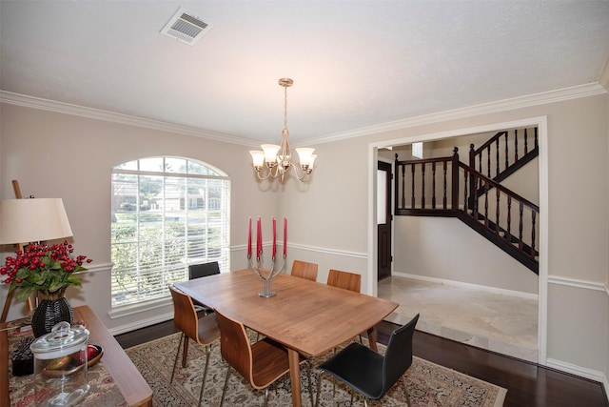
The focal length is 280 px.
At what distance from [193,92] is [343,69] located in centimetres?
142

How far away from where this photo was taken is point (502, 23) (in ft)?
5.16

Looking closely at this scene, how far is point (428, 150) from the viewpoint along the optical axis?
6.40 metres

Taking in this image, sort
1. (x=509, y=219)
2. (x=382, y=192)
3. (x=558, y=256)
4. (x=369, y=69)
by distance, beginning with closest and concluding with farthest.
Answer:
(x=369, y=69) → (x=558, y=256) → (x=509, y=219) → (x=382, y=192)

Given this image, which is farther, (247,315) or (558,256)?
(558,256)

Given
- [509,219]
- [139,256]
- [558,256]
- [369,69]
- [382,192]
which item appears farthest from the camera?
[382,192]

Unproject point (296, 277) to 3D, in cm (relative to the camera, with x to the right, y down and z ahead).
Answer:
(-9, 79, 300)

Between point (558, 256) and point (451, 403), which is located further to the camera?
point (558, 256)

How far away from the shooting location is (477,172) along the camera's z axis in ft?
15.0

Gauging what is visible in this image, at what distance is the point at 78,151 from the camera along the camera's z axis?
3.02 m

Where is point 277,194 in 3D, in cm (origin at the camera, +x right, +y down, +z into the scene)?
(-49, -15, 503)

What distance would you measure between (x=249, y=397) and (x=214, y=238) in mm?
2426

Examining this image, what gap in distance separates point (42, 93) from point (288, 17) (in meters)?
2.60

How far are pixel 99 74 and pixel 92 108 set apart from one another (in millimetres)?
1021

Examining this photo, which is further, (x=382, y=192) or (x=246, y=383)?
(x=382, y=192)

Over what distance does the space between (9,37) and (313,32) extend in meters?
1.86

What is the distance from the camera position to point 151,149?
3.53m

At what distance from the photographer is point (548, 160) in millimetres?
2613

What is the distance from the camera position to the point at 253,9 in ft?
4.78

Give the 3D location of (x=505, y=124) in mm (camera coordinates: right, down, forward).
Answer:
(2018, -792, 2816)

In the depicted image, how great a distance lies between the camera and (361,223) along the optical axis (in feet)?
12.8

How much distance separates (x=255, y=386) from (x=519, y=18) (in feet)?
8.41

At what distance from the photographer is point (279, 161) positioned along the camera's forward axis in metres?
2.51
